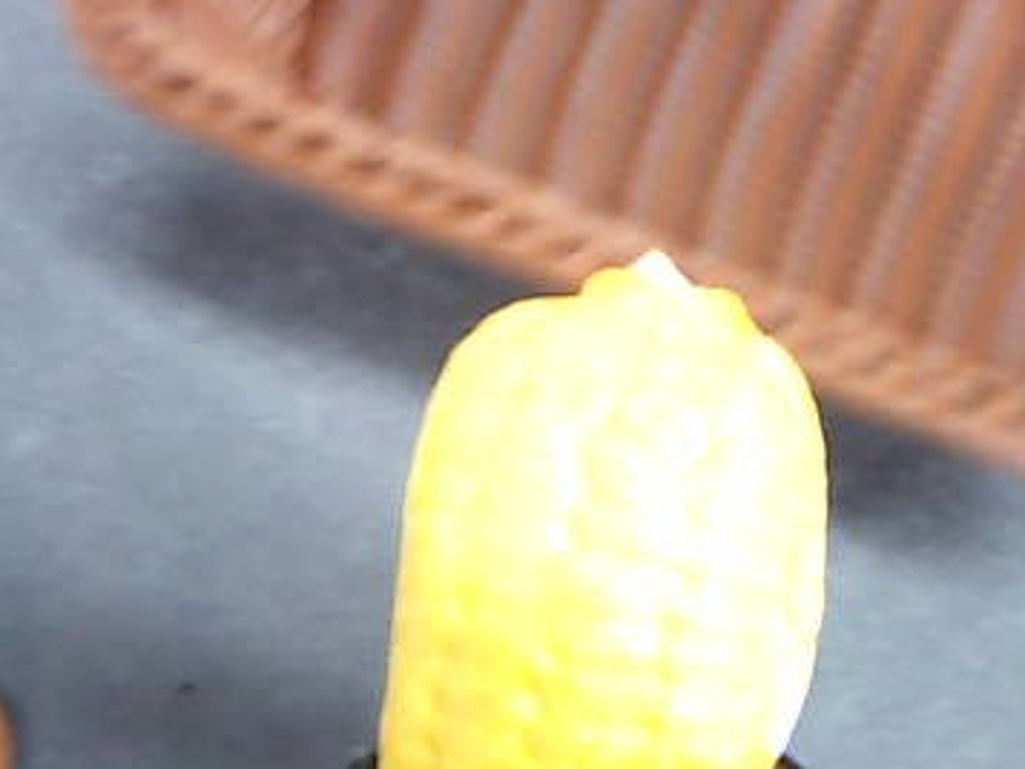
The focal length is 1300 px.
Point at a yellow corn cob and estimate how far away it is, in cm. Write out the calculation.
Pixel: (607, 621)
Edge pixels: (384, 723), (769, 766)
Span in the image = √((769 − 384)² + (766 − 723)²) = 387 px
True span ≈ 3.3 cm
Distance = focal length × true span ÷ span in the image = 1300 × 3.3 ÷ 387 = 11.1 cm
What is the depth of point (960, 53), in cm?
41.2
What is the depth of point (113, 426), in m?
0.42
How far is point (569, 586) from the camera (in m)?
0.10
